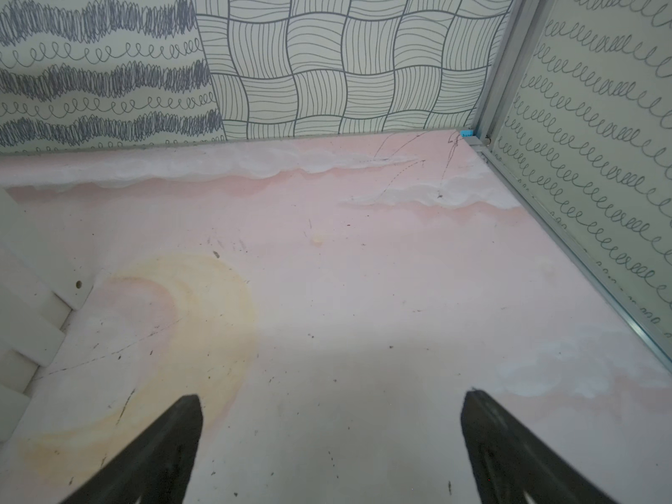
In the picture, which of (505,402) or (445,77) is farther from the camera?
(445,77)

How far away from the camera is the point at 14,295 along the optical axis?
6.38 inches

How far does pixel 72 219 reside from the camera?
0.27 m

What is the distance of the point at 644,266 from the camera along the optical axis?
0.27 metres

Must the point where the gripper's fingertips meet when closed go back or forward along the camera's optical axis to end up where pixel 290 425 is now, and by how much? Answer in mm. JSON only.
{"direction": "forward", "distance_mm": 69}

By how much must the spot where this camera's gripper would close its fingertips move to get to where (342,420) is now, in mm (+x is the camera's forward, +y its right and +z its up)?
(72, 5, -43)

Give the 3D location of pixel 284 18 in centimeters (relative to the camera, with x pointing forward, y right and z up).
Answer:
(32.1, -6.0, 25.3)

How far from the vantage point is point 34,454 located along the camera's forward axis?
15.2cm

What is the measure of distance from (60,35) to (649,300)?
0.65 meters

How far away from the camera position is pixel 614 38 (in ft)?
0.90

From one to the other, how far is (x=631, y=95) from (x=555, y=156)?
88 millimetres

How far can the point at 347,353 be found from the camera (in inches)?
7.61

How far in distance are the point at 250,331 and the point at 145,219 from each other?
6.65 inches

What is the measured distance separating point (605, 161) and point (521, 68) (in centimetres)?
16.6

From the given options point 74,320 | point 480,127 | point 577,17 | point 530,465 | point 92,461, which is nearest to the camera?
point 530,465

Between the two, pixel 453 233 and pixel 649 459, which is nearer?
pixel 649 459

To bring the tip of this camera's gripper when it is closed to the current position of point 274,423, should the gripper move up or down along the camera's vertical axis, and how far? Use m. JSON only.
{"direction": "down", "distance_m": 0.044}

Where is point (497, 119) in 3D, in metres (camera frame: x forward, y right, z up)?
(0.424, 0.241, 0.185)

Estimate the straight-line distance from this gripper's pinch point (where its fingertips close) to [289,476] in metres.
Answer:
0.09

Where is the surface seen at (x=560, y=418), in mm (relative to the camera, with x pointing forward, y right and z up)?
(172, 133, -92)

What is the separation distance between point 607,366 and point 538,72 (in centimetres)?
34.0

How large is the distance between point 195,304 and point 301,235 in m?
0.10

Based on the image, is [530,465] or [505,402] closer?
[530,465]

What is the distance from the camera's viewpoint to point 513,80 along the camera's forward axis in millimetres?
389

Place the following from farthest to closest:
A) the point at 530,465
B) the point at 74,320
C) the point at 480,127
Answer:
1. the point at 480,127
2. the point at 74,320
3. the point at 530,465

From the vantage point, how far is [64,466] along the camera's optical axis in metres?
0.15

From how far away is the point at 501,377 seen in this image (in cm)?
18.7
